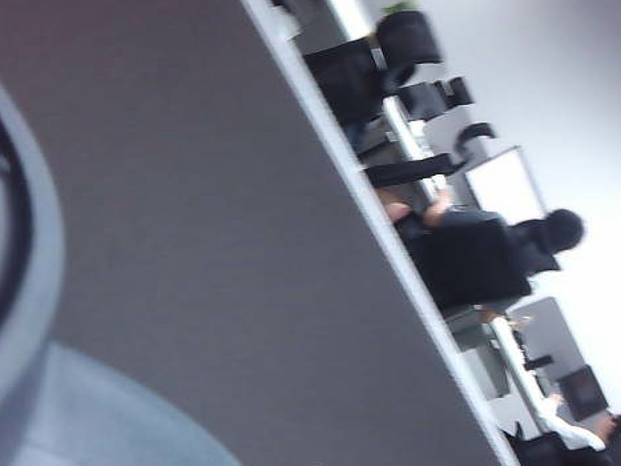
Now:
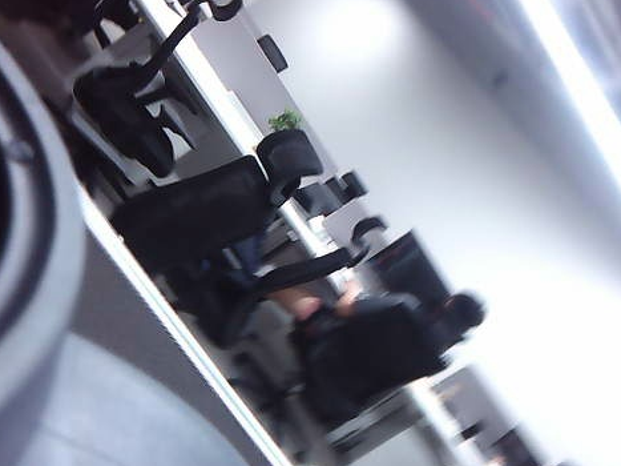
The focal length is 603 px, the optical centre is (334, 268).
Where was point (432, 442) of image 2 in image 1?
[501, 364]
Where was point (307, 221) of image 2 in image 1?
[408, 124]
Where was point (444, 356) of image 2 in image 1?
[530, 281]
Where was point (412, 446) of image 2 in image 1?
[482, 363]
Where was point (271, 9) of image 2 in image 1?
out of view
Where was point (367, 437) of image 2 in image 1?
hidden
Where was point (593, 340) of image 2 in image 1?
out of view
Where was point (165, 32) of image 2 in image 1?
out of view
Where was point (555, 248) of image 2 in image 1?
out of view
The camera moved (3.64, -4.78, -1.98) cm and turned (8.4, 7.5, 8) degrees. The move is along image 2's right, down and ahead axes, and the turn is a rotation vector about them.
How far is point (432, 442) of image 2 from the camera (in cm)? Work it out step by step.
In image 1: (501, 364)
Lens distortion: small
Corrected for the turn = (501, 364) rotated by (-8.4, -7.5, -8) degrees = (440, 434)
Shift in x = 440 - 432 = 8 px, too small to triangulate
Estimated depth ≈ 376.1 cm
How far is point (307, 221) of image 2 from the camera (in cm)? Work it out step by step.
In image 1: (408, 124)
Lens distortion: small
Corrected for the turn = (408, 124) rotated by (-8.4, -7.5, -8) degrees = (314, 212)
Shift in y = 212 - 221 = -9 px, too small to triangulate
Estimated depth ≈ 349.7 cm
